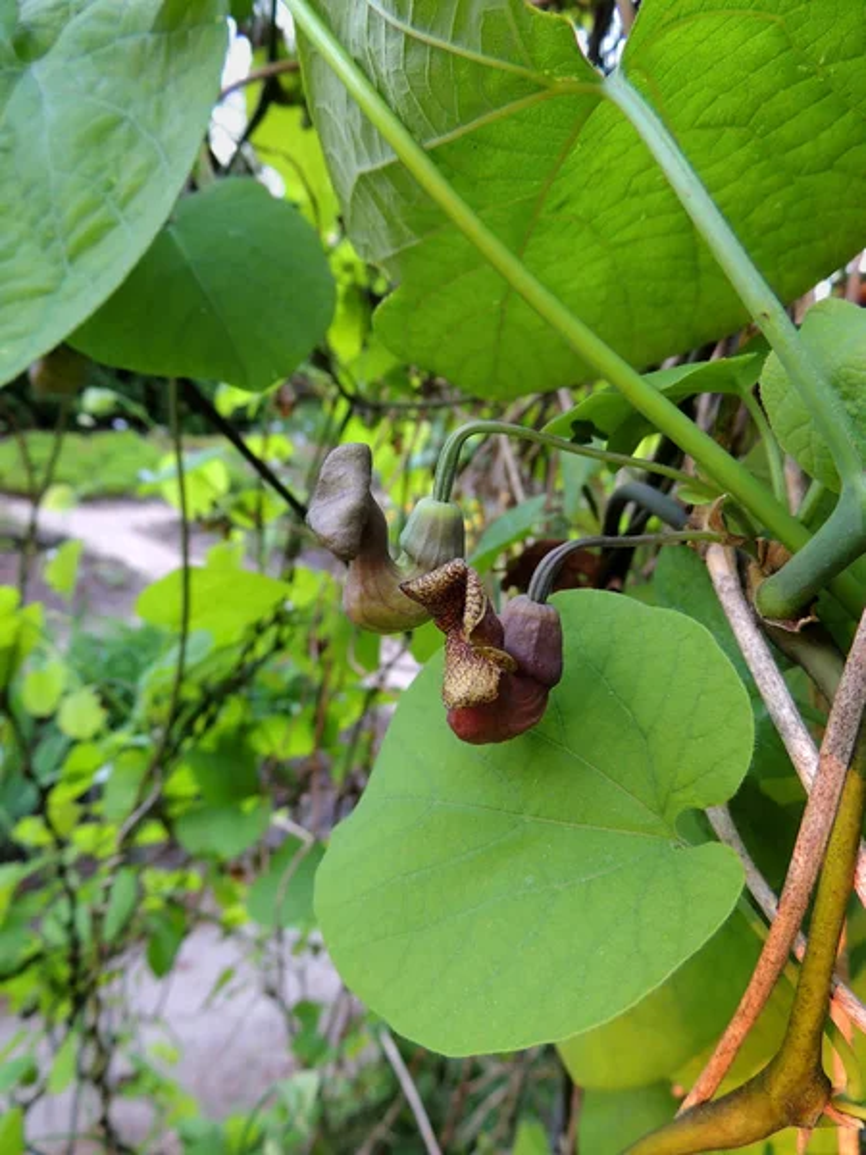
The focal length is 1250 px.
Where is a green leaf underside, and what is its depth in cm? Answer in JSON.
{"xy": [543, 842], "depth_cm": 16.4}
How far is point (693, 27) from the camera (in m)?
0.19
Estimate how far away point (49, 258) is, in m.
0.19
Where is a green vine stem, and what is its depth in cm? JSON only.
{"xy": [537, 439], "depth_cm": 18.3}
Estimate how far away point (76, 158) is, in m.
0.20
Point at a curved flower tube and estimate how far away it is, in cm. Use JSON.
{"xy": [370, 541], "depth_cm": 16.2}
